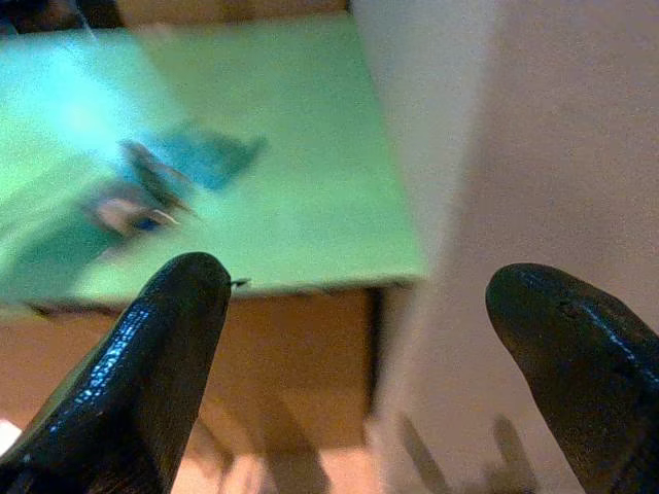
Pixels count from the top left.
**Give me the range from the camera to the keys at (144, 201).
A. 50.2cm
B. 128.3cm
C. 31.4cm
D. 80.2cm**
C

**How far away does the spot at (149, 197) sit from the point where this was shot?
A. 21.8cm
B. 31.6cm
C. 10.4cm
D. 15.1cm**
B

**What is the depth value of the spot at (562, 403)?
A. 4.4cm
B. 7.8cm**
B

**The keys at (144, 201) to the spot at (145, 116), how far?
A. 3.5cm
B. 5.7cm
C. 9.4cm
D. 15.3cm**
D

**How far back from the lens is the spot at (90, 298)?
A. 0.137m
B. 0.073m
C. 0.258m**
C

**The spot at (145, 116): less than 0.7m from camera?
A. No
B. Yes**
B

